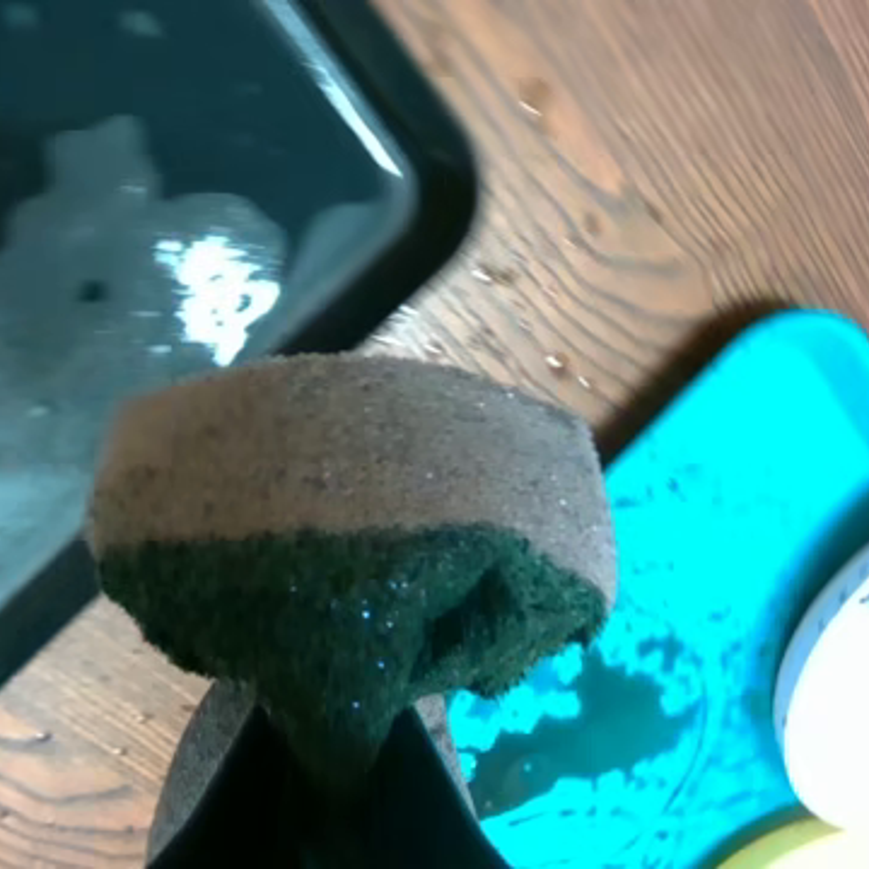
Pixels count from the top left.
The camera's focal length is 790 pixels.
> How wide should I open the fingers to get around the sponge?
52 mm
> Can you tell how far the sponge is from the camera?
75 mm
